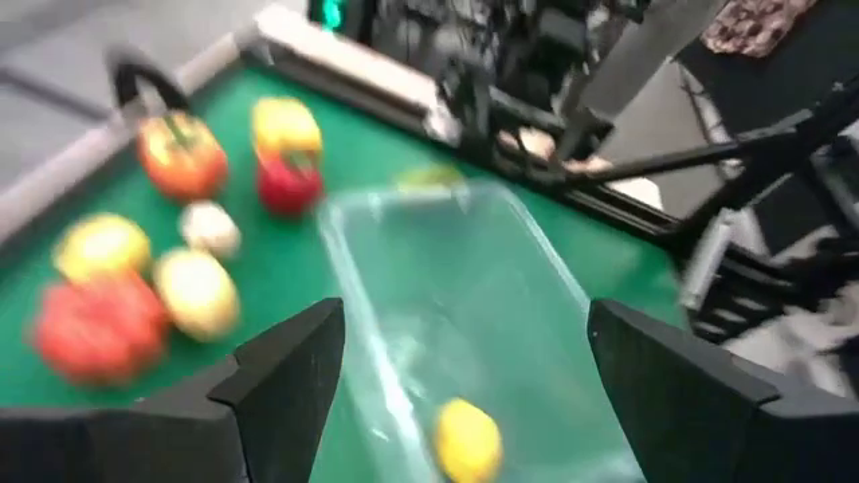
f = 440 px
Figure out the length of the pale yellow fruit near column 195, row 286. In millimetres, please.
Roughly 87 mm
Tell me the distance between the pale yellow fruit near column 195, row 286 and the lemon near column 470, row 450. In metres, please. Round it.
Roughly 0.26 m
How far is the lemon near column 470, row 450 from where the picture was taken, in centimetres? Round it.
Roughly 36 cm
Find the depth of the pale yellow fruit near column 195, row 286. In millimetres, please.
Roughly 355 mm
